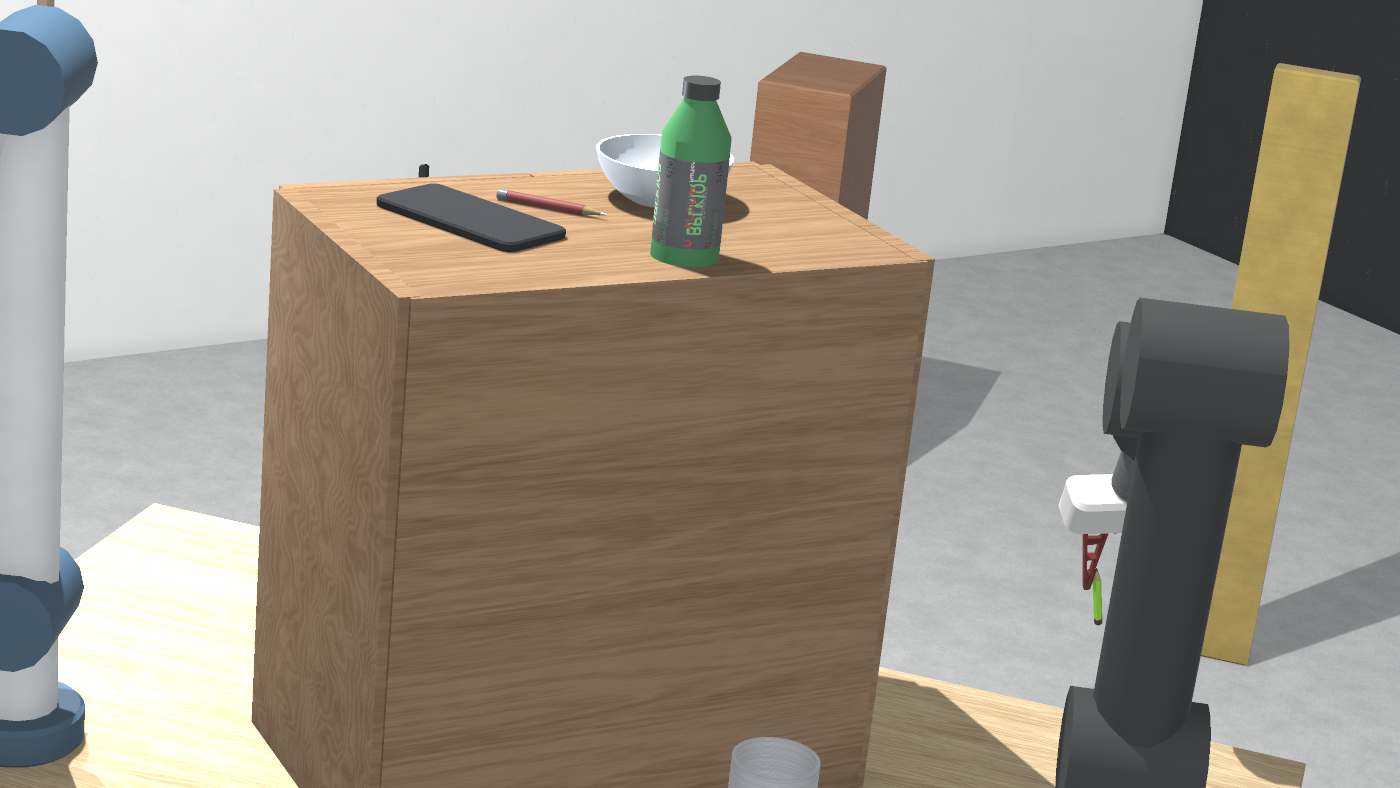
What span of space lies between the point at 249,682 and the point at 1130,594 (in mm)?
843

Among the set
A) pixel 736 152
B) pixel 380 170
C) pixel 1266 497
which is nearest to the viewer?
pixel 1266 497

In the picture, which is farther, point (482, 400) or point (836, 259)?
point (836, 259)

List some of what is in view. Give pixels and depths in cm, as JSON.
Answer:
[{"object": "pen", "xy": [546, 203], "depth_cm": 219.4}, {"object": "bottle", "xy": [692, 178], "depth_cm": 206.1}]

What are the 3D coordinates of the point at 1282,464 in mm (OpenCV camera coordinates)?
(937, 113, 4160)

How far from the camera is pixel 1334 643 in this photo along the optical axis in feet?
14.464

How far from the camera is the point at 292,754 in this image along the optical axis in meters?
2.256

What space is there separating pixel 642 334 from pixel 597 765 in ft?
1.275

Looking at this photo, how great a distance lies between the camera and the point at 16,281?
2.098m

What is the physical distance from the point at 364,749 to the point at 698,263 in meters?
0.478

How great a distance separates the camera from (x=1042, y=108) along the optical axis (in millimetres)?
6279

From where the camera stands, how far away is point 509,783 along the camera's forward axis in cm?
215.4

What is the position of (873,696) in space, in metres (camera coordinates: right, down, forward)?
(0.155, 0.271, 2.316)

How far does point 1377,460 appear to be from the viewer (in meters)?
5.261

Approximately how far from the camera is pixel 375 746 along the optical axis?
6.828 ft

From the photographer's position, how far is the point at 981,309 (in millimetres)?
5930

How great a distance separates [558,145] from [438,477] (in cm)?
356.3

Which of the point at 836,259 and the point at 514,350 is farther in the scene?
the point at 836,259
